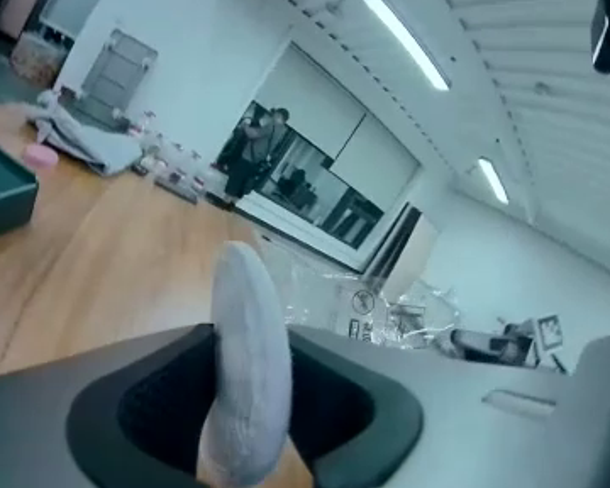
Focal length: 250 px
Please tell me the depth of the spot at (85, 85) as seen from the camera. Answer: 71.4 in
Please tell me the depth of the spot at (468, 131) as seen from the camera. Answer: 122.3 in
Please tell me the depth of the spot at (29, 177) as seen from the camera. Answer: 9.0 in
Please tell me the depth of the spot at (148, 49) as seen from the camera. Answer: 78.8 in
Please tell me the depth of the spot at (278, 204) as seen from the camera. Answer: 156.5 in
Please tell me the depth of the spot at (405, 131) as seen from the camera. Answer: 161.1 in
